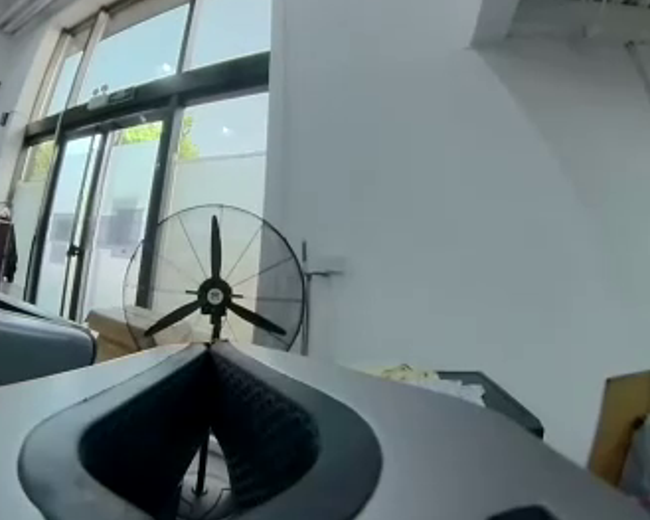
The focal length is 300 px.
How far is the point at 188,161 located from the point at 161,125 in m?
0.467

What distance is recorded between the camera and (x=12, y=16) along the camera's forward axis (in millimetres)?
1768

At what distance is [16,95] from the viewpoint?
76.85 inches

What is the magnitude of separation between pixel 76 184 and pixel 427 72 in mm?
2877

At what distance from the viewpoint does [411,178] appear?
1386mm

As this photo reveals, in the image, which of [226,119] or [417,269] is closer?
[417,269]

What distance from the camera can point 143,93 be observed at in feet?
6.179

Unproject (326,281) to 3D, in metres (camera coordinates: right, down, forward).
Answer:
(0.010, 0.099, 1.410)

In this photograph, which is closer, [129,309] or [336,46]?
[336,46]

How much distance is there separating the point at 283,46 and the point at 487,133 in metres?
1.209

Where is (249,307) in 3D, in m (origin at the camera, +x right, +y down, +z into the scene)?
(-0.312, 0.210, 1.278)

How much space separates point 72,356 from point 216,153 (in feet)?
6.643

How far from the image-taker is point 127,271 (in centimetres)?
184.5

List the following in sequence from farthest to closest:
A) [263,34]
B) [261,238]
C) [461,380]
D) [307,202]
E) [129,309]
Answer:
[263,34] > [129,309] > [307,202] > [261,238] > [461,380]

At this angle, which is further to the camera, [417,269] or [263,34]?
[263,34]

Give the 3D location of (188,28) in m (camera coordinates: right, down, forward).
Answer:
(-1.049, -1.987, 1.890)

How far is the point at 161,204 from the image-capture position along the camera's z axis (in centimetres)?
182.6

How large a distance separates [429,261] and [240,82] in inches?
64.55

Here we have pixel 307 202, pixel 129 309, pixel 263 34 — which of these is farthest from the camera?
pixel 263 34

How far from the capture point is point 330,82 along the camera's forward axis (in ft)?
4.773

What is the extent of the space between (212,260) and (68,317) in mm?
1838

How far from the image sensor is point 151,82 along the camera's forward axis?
6.178ft

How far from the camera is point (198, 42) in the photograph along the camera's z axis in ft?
6.357
